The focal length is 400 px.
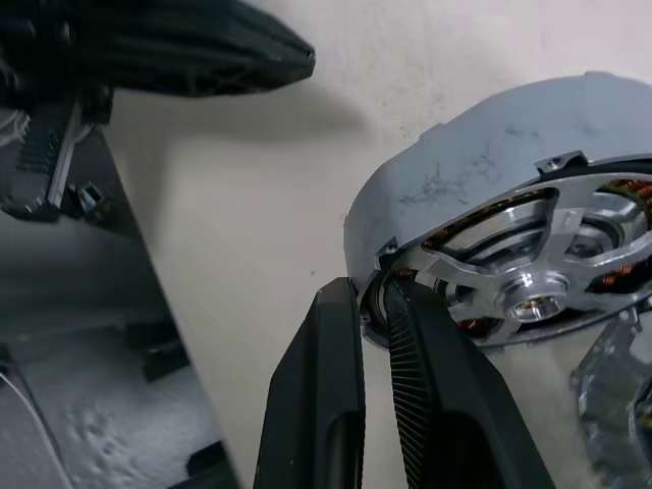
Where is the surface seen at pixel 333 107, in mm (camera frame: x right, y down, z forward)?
(7, -64, 188)

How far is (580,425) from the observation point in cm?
16.3

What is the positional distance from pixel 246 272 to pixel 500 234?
4.10 inches

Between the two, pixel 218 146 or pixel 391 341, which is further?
pixel 218 146

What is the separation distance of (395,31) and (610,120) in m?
0.16

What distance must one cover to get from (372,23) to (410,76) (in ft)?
0.12

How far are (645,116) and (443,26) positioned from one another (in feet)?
0.54

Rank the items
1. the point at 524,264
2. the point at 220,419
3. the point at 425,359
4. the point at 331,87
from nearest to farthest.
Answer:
1. the point at 425,359
2. the point at 524,264
3. the point at 220,419
4. the point at 331,87

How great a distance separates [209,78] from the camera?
12.0 centimetres

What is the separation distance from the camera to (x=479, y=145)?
75 mm

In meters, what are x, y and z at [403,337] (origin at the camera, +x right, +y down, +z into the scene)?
(0.015, 0.017, 0.074)

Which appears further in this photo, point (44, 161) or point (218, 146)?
point (218, 146)

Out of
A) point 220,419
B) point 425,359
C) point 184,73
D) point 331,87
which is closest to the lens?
point 425,359

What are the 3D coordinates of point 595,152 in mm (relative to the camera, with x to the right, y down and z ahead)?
(47, -16, 68)

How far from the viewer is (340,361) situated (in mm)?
65

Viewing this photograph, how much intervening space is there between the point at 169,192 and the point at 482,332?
0.13 metres

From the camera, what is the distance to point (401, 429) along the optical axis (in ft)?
0.23

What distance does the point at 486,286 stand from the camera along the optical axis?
0.311 feet

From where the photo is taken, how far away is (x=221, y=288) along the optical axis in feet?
0.53

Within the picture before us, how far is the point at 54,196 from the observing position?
0.12 metres

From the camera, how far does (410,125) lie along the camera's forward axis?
191 millimetres

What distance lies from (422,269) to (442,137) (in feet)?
0.09

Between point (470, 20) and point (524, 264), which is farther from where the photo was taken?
point (470, 20)
